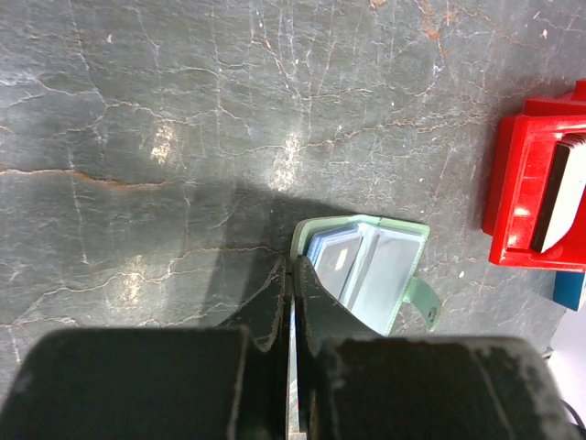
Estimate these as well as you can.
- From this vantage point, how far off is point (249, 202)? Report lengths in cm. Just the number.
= 16.8
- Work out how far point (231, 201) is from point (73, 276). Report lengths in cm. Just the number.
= 6.8
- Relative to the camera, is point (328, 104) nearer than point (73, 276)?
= No.
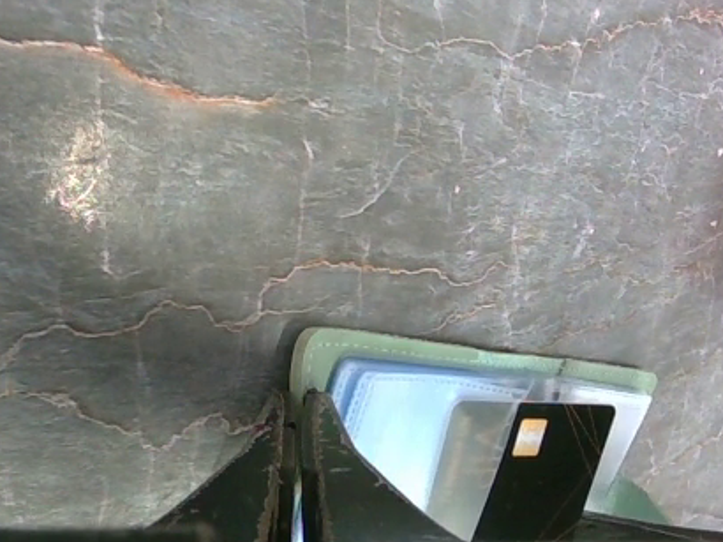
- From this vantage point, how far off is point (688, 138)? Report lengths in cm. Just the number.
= 21.7
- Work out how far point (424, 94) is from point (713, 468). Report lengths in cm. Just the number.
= 26.6
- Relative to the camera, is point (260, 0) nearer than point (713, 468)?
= Yes.
